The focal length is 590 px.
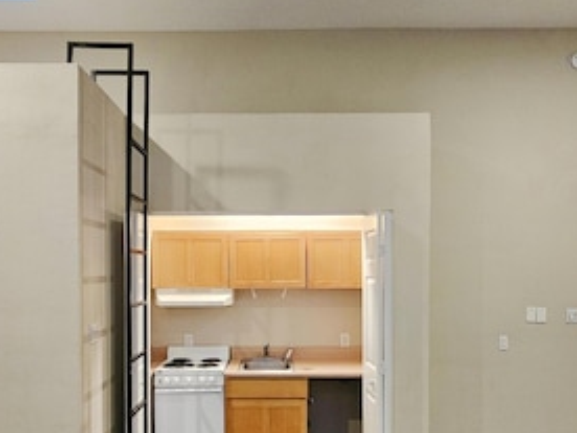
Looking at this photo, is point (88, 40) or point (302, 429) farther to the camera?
point (88, 40)

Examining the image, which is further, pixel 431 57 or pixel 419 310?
pixel 431 57

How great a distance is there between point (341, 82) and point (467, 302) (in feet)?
7.17

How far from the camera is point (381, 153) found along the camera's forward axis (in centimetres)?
440

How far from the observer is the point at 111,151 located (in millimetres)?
3876

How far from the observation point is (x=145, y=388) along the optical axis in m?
4.15

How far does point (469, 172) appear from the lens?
17.2 feet

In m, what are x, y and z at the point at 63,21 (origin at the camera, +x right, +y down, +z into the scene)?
(-1.91, -1.62, 5.15)

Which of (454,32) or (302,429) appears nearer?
(302,429)

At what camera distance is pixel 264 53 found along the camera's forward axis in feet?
17.4

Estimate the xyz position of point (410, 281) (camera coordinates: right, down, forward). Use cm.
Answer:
(88, 49, 431)

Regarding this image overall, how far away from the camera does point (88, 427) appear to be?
3.30 metres

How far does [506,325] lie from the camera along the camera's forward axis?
5093 mm

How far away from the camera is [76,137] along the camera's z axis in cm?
328

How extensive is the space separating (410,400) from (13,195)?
2978mm

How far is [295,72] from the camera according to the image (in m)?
5.30

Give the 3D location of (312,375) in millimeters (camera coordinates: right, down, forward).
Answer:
(178, 1222, 4418)

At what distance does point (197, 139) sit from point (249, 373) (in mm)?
1796

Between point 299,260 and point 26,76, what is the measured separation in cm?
247

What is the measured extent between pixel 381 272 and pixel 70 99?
2137 mm

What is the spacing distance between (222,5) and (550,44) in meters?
2.83
